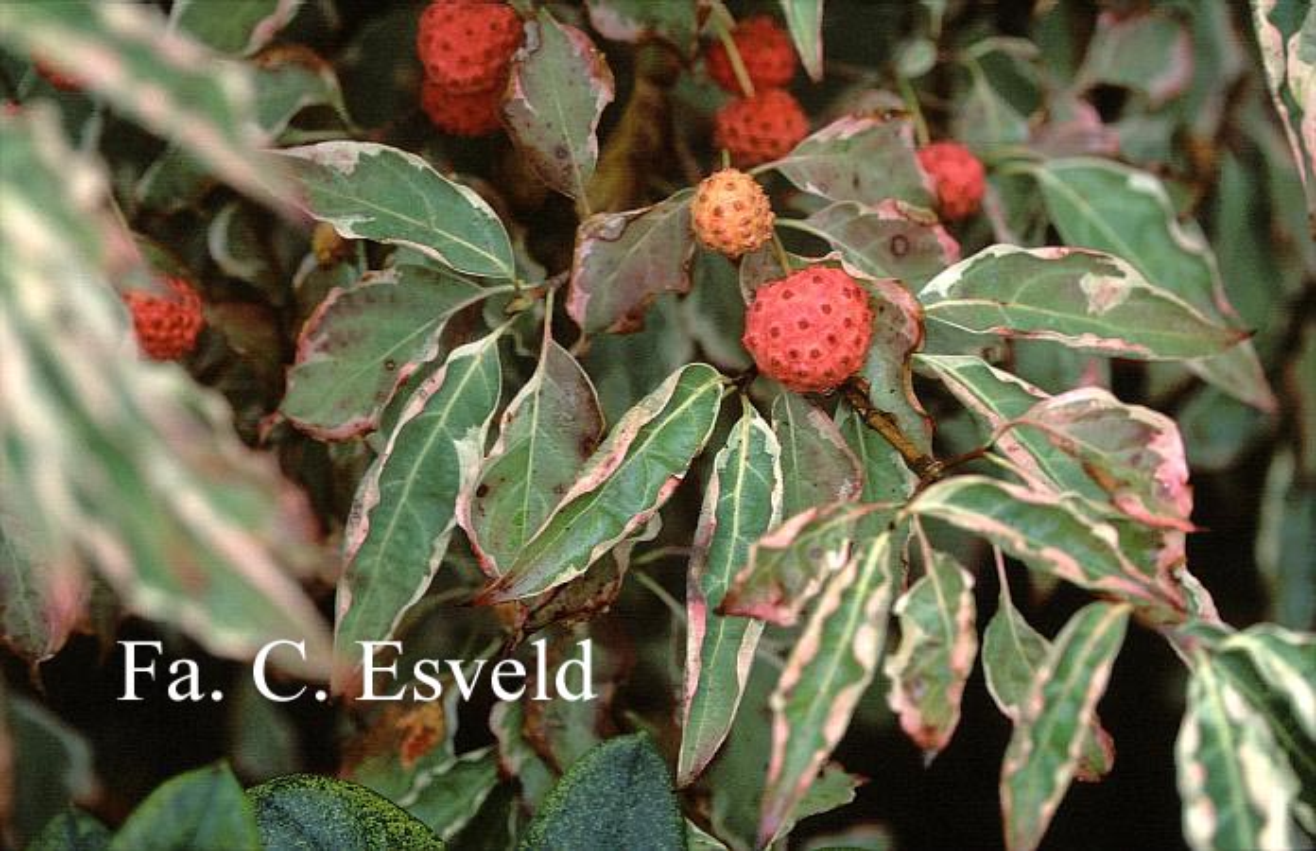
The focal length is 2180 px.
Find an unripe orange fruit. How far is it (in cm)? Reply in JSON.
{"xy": [730, 212], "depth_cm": 38.6}
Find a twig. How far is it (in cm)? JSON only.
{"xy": [891, 432], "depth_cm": 38.9}
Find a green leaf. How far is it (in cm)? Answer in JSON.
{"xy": [711, 577], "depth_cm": 37.0}
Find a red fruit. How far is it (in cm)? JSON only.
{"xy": [810, 329], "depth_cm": 37.0}
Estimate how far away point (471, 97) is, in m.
0.434
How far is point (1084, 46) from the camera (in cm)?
52.0
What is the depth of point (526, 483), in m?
0.390
